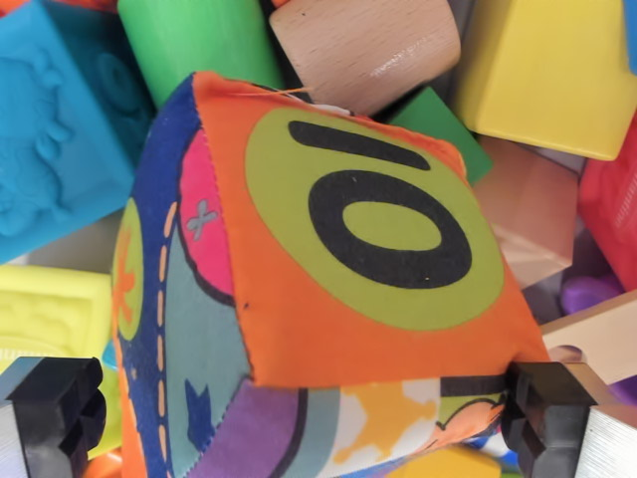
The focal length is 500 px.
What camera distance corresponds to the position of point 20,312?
6.13 inches

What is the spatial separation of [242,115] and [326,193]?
0.077 feet

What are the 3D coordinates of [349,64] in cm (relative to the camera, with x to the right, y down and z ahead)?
(0.7, -5.2, 14.9)

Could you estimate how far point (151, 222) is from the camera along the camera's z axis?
4.03 inches

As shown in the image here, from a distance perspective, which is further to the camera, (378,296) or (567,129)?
(567,129)

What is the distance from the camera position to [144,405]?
105 millimetres

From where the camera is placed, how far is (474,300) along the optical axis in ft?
0.348

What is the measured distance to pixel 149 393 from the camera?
0.102 meters

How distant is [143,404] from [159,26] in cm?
10.1

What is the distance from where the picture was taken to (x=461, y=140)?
0.527ft

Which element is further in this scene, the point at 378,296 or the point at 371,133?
the point at 371,133

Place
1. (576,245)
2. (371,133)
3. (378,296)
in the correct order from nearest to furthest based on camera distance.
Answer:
(378,296) → (371,133) → (576,245)

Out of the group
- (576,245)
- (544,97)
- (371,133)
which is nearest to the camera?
(371,133)

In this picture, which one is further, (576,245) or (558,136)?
(576,245)

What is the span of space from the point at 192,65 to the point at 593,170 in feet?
0.459

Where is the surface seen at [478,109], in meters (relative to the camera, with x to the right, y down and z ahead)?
(0.045, -0.039, 0.150)

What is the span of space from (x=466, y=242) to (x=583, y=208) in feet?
0.320

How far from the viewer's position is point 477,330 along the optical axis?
10.1 centimetres

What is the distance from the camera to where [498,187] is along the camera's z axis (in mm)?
181

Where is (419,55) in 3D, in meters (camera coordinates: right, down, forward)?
(0.027, -0.055, 0.149)

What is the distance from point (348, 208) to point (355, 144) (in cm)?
2.2

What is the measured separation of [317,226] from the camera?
93 mm

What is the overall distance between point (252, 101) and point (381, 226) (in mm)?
38
